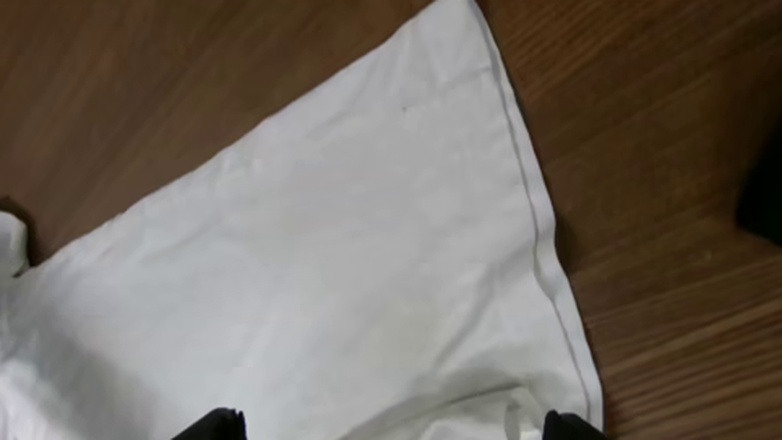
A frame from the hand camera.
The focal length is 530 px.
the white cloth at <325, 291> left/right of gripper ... left
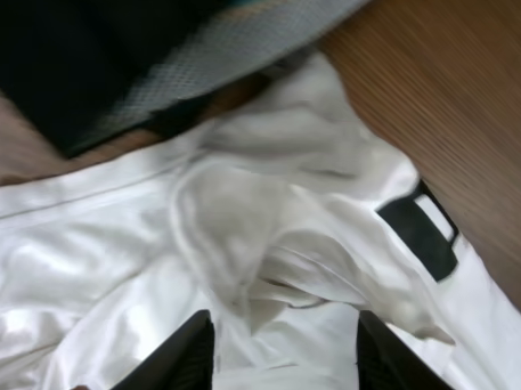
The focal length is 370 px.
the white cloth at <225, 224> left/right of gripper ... left
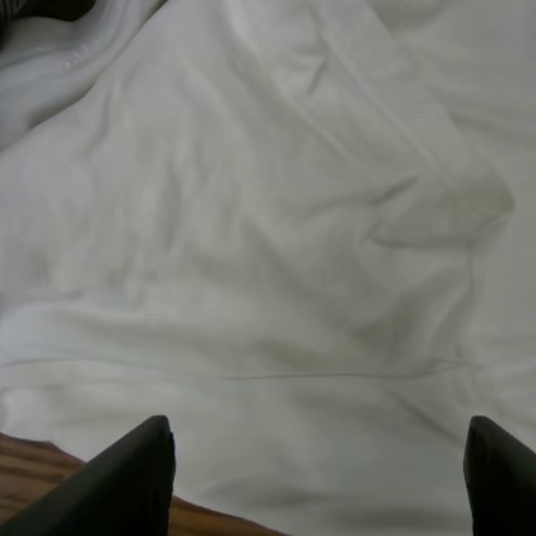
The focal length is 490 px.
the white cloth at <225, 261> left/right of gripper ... left
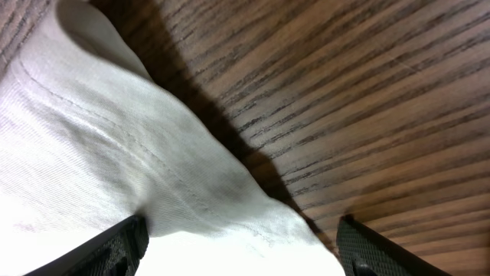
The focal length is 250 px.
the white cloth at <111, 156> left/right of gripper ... left
